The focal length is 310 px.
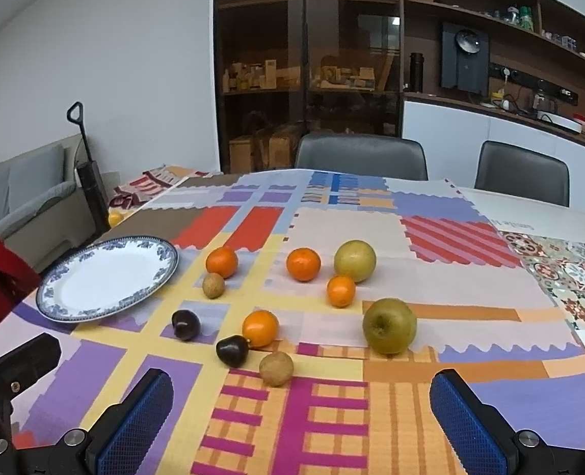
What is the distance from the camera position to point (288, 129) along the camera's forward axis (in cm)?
147.7

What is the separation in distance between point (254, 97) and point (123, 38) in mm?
1092

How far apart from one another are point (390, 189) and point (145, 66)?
5.646ft

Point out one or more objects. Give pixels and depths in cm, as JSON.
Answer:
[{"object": "blue-rimmed white plate", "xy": [108, 279], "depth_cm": 37.8}]

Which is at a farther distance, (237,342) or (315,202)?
(315,202)

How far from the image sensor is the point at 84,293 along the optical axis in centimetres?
34.7

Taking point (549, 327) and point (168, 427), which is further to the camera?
point (549, 327)

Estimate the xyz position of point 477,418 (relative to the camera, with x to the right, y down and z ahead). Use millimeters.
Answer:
(52, 48, 65)

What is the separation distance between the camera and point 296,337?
28.5cm

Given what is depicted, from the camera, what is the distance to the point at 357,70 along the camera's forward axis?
136.0 centimetres

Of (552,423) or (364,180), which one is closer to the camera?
(552,423)

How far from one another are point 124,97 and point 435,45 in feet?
6.113

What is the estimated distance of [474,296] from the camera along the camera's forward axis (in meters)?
0.333

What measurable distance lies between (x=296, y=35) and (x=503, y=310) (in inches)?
54.32

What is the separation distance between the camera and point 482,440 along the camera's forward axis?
5.8 centimetres

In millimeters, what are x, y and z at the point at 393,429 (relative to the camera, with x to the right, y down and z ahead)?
(74, 138, 189)

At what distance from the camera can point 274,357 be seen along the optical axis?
23.2 centimetres

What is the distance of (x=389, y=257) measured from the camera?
1.370 ft
